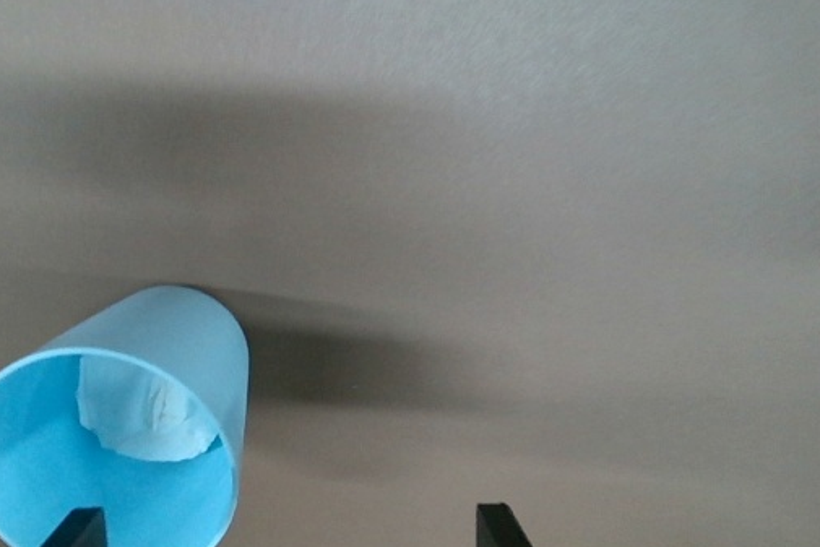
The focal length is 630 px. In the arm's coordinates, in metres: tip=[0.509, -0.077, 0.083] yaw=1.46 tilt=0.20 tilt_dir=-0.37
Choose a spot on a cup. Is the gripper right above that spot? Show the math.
Cup: pixel (112, 437)
Going straight down, the gripper lands at: (315, 375)
Error right in the image ≈ -0.074 m
Error up in the image ≈ -0.016 m
Image right, in the arm's axes = (cos(yaw), sin(yaw)) = (cos(1.46), sin(1.46)) = (0.111, 0.994)
Image up, in the arm's axes = (-sin(yaw), cos(yaw)) = (-0.994, 0.111)
Move = error right × image right + error up × image up = -0.074 × (0.111, 0.994) + (-0.016) × (-0.994, 0.111) = (0.008, -0.075) m
New position = tip + move = (0.509, -0.077) + (0.008, -0.075) = (0.517, -0.152) m
Distance to move = √(0.008² + (-0.075)²) = 0.075 m
Lined up (within 0.02 m)? 0.075 ≥ 0.02, so no
